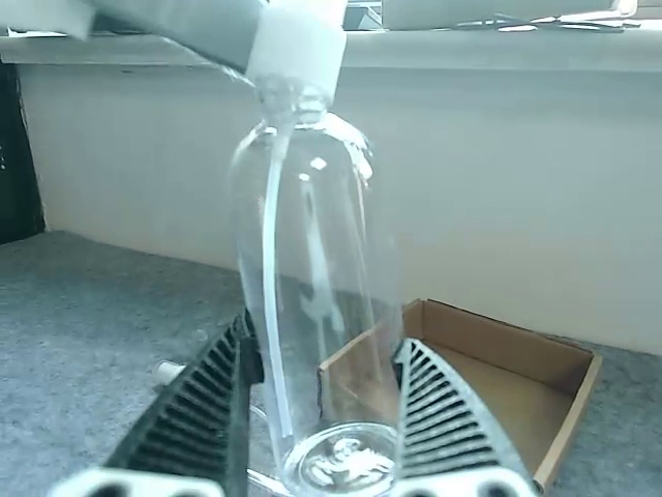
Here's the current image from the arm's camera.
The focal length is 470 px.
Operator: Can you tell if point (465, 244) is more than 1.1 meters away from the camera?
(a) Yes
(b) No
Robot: b
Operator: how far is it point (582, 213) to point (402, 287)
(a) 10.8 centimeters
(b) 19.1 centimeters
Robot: b
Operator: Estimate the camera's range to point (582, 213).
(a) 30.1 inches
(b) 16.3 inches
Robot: b
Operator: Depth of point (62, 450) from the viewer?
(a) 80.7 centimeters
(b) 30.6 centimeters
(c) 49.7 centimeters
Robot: b
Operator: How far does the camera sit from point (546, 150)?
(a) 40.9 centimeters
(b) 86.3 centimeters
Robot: a
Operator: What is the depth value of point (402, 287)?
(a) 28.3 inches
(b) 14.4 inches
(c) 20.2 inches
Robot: c
